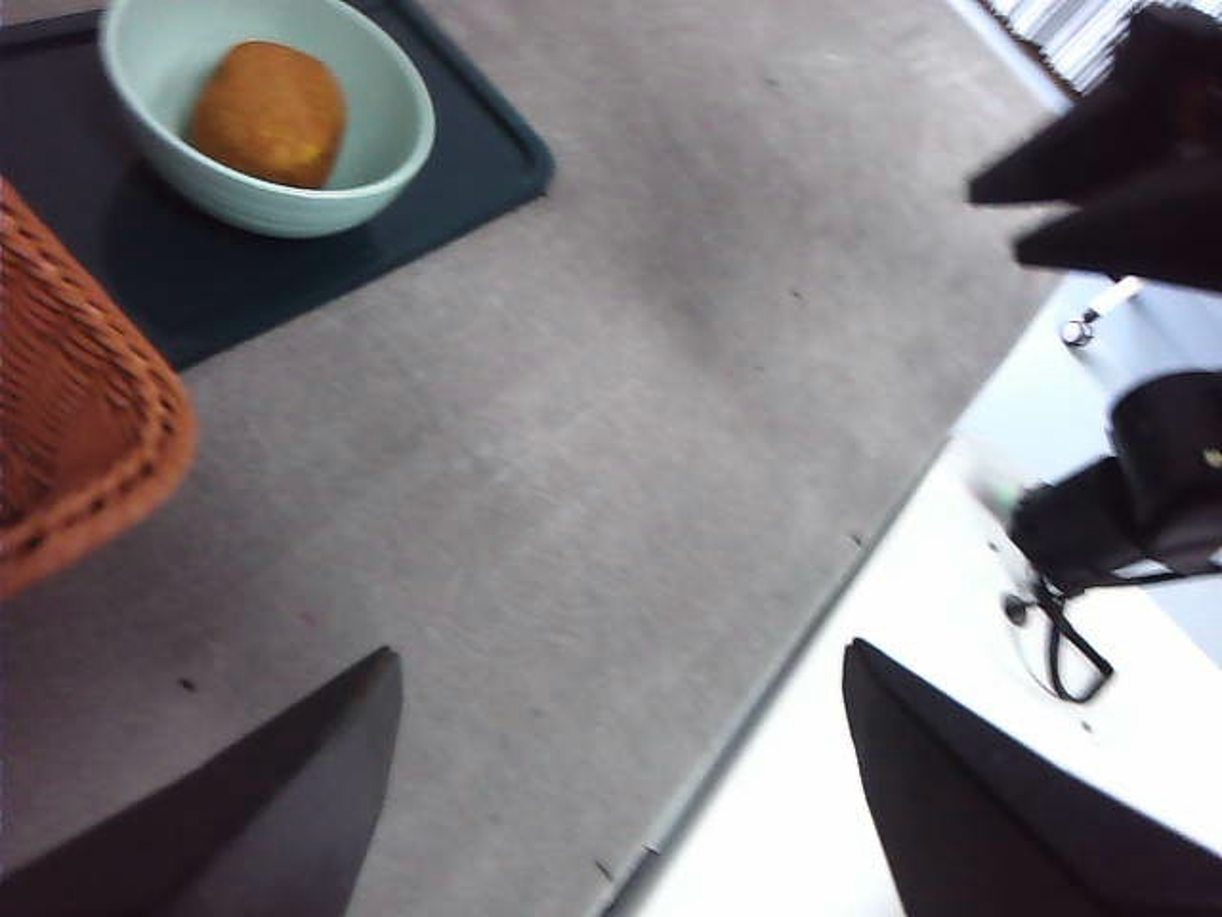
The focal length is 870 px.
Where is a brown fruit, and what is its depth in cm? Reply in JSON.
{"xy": [268, 115], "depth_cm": 34.7}
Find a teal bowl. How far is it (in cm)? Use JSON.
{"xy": [392, 172], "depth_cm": 37.1}
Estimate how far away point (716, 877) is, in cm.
33.9
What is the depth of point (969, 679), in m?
0.450
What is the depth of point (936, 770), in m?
0.091
